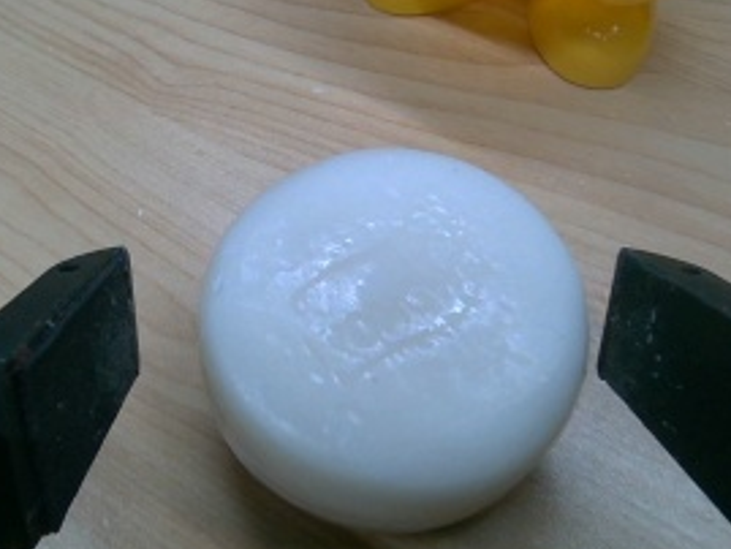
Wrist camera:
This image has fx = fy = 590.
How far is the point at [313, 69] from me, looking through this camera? 6.7 in.
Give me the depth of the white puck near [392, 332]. 3.6 in.
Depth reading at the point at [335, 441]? 3.4 in.
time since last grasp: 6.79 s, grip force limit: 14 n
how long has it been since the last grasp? it's been 6.79 s since the last grasp.
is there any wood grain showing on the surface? yes, you can see wood grain lines running across it.
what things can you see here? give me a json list ["round white object", "shiny yellow object", "wooden surface", "dark gripper fingers"]
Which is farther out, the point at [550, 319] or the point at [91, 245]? The point at [91, 245].
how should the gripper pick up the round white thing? close the fingers gently on its opposite sides, since its smooth surface could be slippery.
